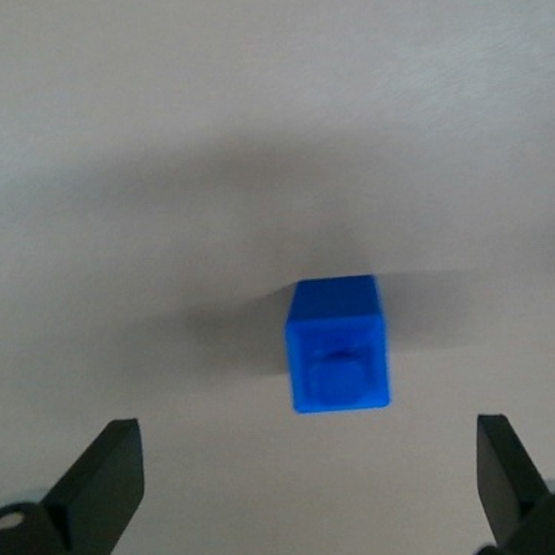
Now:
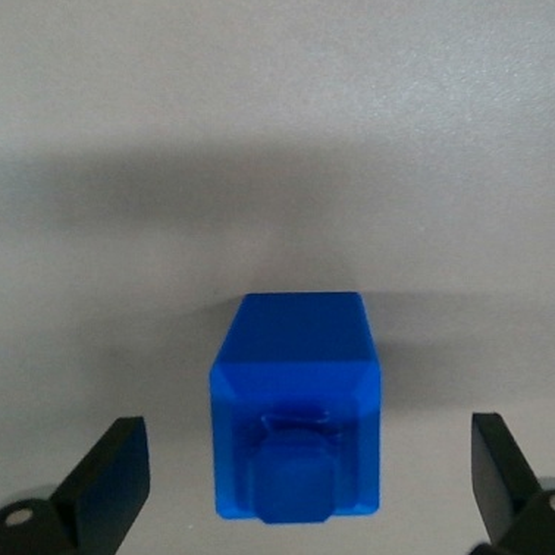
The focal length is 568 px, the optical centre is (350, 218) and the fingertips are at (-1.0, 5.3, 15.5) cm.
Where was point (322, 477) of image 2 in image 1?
[353, 379]
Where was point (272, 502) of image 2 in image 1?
[326, 395]
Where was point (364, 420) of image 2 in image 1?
[376, 348]
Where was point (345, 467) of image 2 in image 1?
[366, 373]
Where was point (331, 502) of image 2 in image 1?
[359, 394]
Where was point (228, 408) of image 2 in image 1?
[297, 347]
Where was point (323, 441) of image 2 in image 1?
[353, 359]
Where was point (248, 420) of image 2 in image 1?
[309, 352]
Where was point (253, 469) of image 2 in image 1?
[315, 379]
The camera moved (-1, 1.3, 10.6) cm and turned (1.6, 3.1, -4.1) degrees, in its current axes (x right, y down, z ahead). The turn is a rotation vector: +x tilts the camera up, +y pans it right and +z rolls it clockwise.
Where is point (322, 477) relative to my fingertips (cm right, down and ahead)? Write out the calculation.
In image 1: (353, 379)
Lens distortion: small
Without the rotation = (353, 379) rotated by (-1.6, -3.1, 4.1) degrees = (310, 395)
Parallax in y = 395 - 477 = -82 px
Pixels from centre = 395 - 218 = 177 px
Depth = (focal length * move down - pixels from centre * move ahead) / parallax = (568 * 1.3 - 177 * 10.6) / (-82) = (738.4 - 1876.2) / (-82) = -1137.8 / (-82) = 13.9 cm
Right of the camera = (x - centre x) * depth / focal length = (322 - 350) * 13.9 / 568 = -0.7 cm
Down from the camera = (y - centre y) * depth / focal length = (477 - 218) * 13.9 / 568 = 6.3 cm
From the fingertips = (right, down, depth) - fingertips = (-0.7, 6.3, 13.9) - (-1.0, 5.3, 15.5) = (0.3, 1.0, -1.6) cm
Would closing now pinch that exact spot? yes
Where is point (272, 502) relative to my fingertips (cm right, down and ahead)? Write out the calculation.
In image 1: (326, 395)
Lens distortion: small
Without the rotation = (326, 395) rotated by (-1.6, -3.1, 4.1) degrees = (281, 410)
Parallax in y = 410 - 502 = -92 px
Pixels from centre = 410 - 218 = 192 px
Depth = (focal length * move down - pixels from centre * move ahead) / parallax = (568 * 1.3 - 192 * 10.6) / (-92) = (738.4 - 2035.2) / (-92) = -1296.8 / (-92) = 14.1 cm
Right of the camera = (x - centre x) * depth / focal length = (272 - 350) * 14.1 / 568 = -1.9 cm
Down from the camera = (y - centre y) * depth / focal length = (502 - 218) * 14.1 / 568 = 7.0 cm
From the fingertips = (right, down, depth) - fingertips = (-1.9, 7.0, 14.1) - (-1.0, 5.3, 15.5) = (-0.9, 1.7, -1.4) cm
Would closing now pinch that exact spot? maybe
